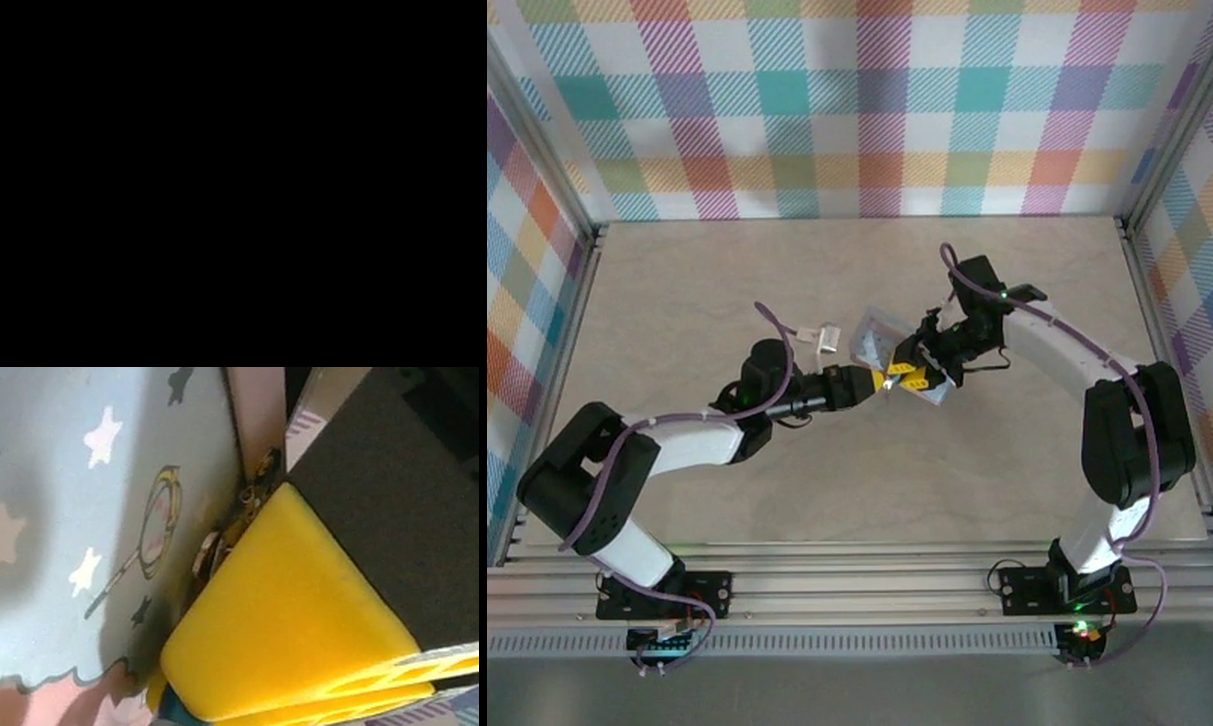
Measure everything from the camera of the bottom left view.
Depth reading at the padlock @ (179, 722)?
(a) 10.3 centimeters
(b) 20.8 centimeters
a

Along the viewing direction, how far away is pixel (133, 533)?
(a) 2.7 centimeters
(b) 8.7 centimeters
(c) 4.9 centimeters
b

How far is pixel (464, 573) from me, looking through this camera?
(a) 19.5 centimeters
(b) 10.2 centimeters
b

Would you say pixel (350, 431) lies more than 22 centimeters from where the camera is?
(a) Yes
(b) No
b

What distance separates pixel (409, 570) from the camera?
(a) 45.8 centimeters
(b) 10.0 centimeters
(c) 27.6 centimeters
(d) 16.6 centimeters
b

